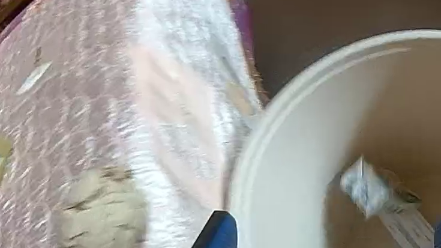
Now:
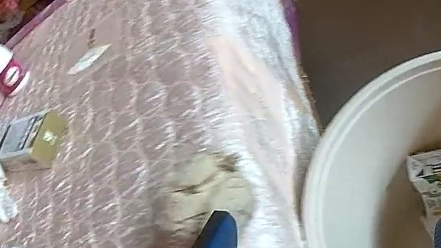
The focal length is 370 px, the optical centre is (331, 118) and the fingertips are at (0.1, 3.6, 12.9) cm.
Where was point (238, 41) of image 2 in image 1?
[160, 49]
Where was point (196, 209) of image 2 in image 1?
[83, 226]
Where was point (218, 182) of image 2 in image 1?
[103, 198]
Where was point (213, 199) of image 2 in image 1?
[93, 216]
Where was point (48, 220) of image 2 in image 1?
out of view
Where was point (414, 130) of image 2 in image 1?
[356, 122]
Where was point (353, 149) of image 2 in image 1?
[284, 147]
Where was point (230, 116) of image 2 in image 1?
[139, 127]
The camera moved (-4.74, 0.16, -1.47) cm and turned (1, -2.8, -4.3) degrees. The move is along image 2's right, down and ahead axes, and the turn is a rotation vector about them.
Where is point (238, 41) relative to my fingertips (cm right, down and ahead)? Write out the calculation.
Same point in image 1: (160, 49)
Lens distortion: too large to triangulate
Estimated depth: about 31.7 cm
Right of the camera: about -8.3 cm
Down from the camera: about -6.8 cm
From the fingertips = (right, down, depth) - fingertips = (-8.3, -6.8, 31.7) - (0.1, 3.6, 12.9) = (-8.4, -10.4, 18.8) cm
Between the fingers? no
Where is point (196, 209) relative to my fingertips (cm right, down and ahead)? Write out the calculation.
Same point in image 1: (83, 226)
Lens distortion: too large to triangulate
Estimated depth: about 15.3 cm
Right of the camera: about -6.0 cm
Down from the camera: about 4.0 cm
From the fingertips = (right, down, depth) - fingertips = (-6.0, 4.0, 15.3) - (0.1, 3.6, 12.9) = (-6.1, 0.4, 2.4) cm
Between the fingers? no
